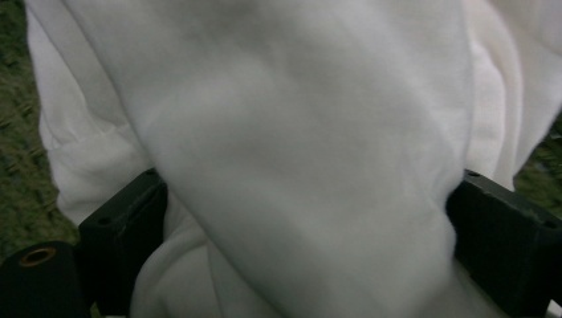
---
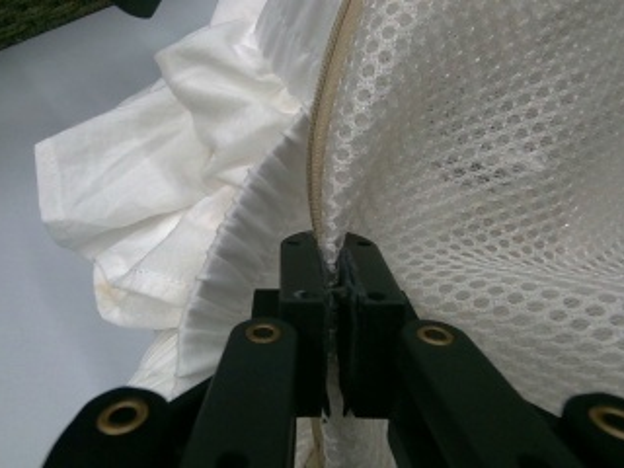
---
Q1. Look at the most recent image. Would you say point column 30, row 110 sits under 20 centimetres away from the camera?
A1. no

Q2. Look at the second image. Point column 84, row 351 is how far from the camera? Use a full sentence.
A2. In camera coordinates, point column 84, row 351 has a depth of 19.1 centimetres.

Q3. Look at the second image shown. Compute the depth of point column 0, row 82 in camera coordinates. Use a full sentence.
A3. Point column 0, row 82 is at a depth of 29.5 centimetres.

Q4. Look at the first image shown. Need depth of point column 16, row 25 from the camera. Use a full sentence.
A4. The estimated depth of point column 16, row 25 from the camera is 16.2 centimetres.

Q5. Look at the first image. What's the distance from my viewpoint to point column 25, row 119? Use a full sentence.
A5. From the lens, point column 25, row 119 is about 15.4 centimetres away.

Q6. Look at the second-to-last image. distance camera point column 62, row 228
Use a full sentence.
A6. Point column 62, row 228 appears at a camera distance of 14.6 centimetres.

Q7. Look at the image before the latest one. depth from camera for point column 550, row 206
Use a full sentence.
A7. The distance between the lens and point column 550, row 206 is 14.0 centimetres.

